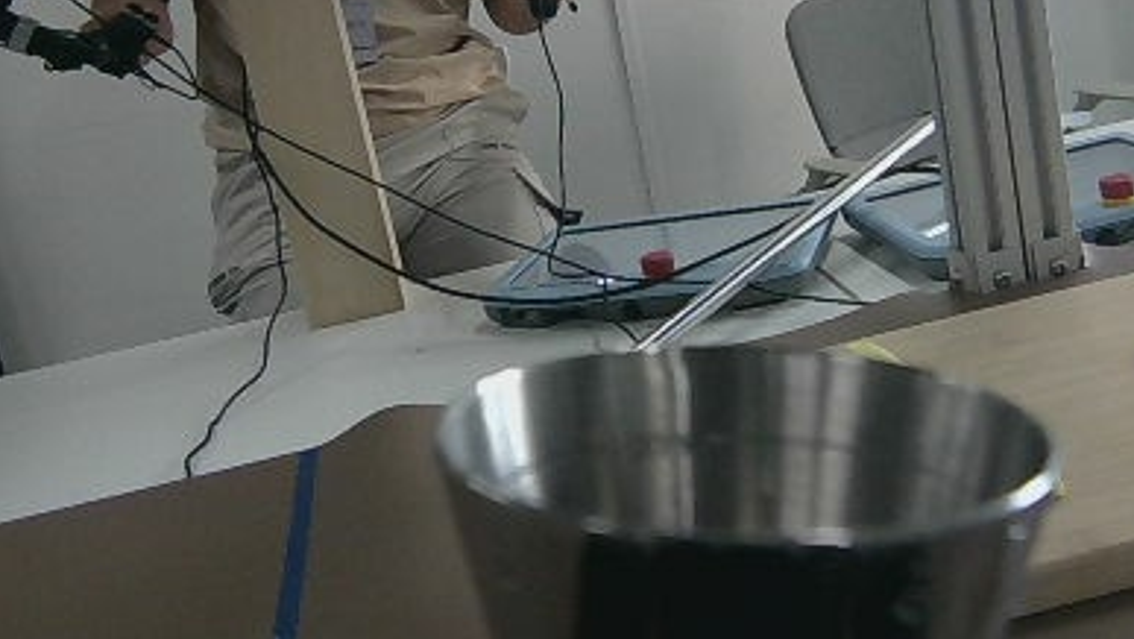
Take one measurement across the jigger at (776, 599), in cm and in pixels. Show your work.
True size: about 9.1 cm
Edge pixels: (482, 599), (1015, 599)
Size in the image = 1015 - 482 = 533 px
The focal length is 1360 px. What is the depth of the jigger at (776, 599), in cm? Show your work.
Distance from the camera = focal length * true size / size in the image = 1360 * 9.1 / 533 = 23.2 cm
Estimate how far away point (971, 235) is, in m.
0.737
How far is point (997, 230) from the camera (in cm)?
73.7
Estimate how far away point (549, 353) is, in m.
1.120
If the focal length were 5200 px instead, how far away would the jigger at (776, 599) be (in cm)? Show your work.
Distance from the camera = focal length * true size / size in the image = 5200 * 9.1 / 533 = 88.8 cm
